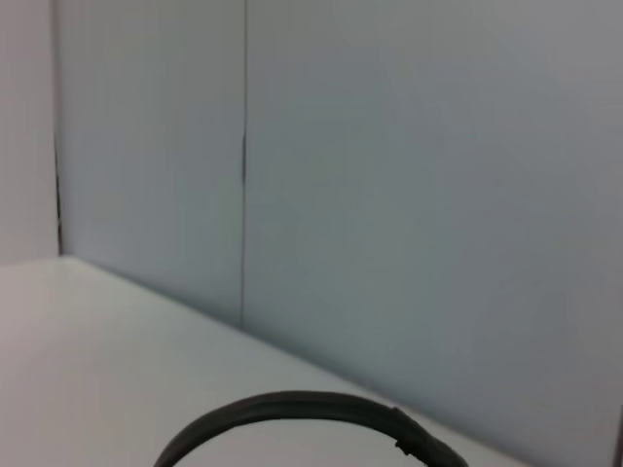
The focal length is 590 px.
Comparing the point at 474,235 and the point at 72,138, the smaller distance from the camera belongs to the point at 474,235.
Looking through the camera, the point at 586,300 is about 41 centimetres away.
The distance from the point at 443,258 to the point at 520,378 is 11 centimetres.
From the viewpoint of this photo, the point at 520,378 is 45 centimetres away.
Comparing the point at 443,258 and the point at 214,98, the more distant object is the point at 214,98.
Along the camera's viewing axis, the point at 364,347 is 55 centimetres out.
